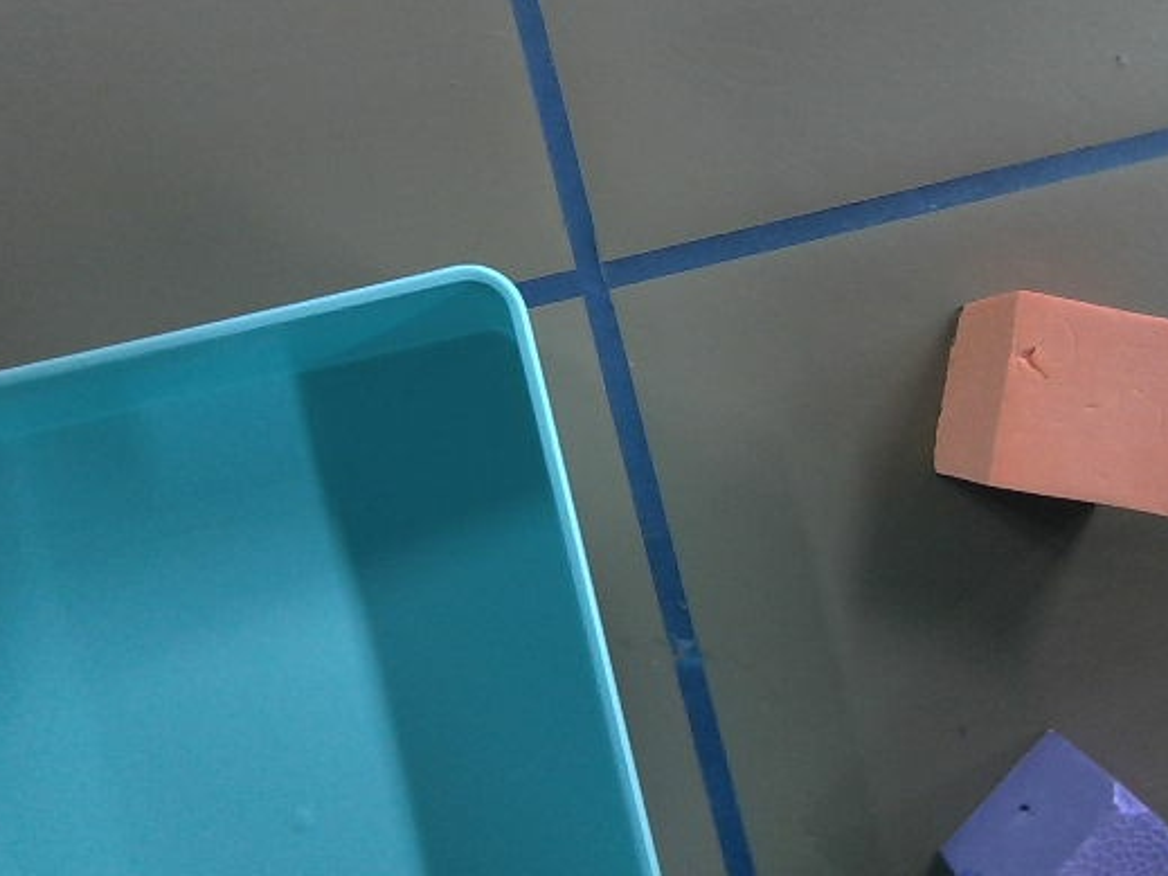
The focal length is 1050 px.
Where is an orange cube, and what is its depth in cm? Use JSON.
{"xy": [1070, 397], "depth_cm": 32.1}
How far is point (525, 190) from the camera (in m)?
0.372
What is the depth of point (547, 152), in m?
0.373
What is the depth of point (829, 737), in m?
0.370
